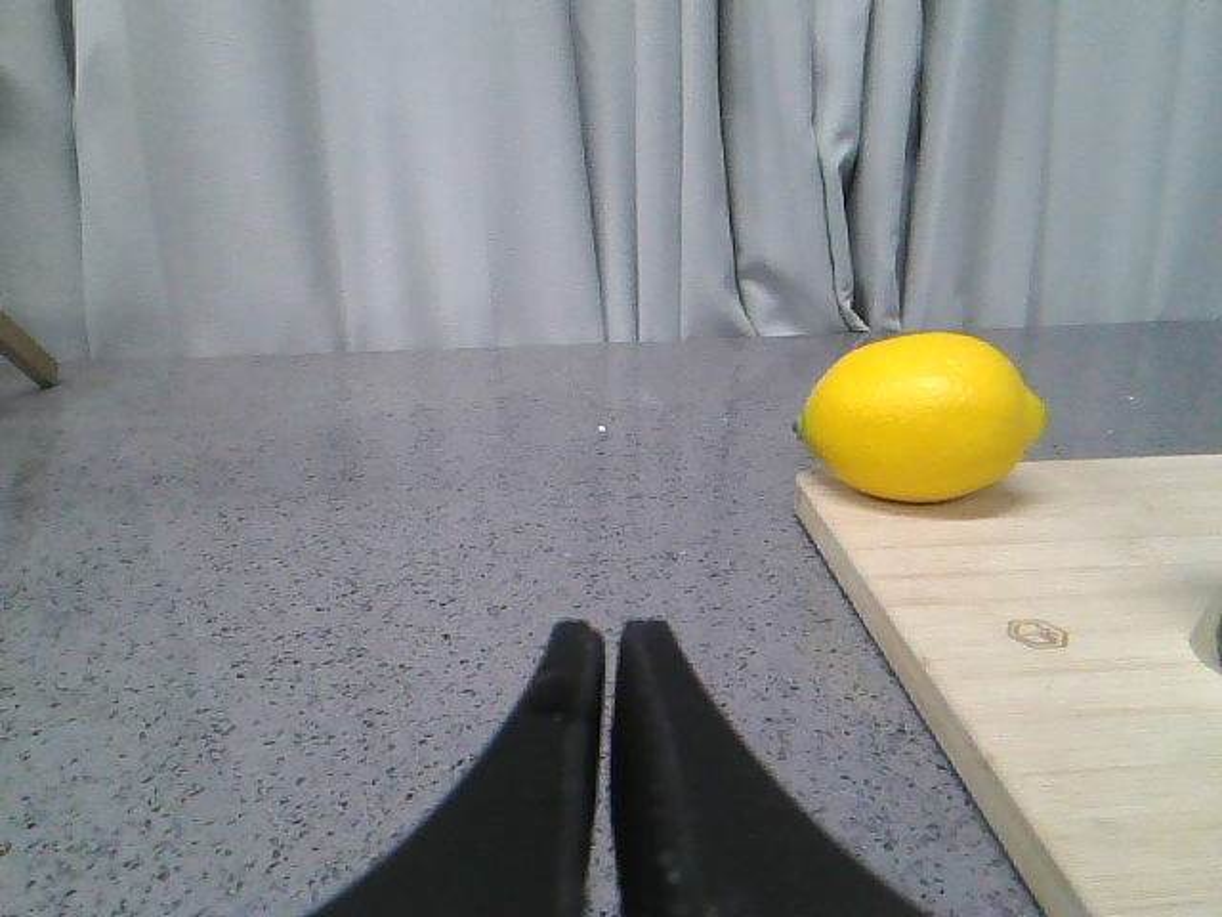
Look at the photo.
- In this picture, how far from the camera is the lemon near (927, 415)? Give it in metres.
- around 0.345m
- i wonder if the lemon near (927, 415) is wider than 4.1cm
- yep
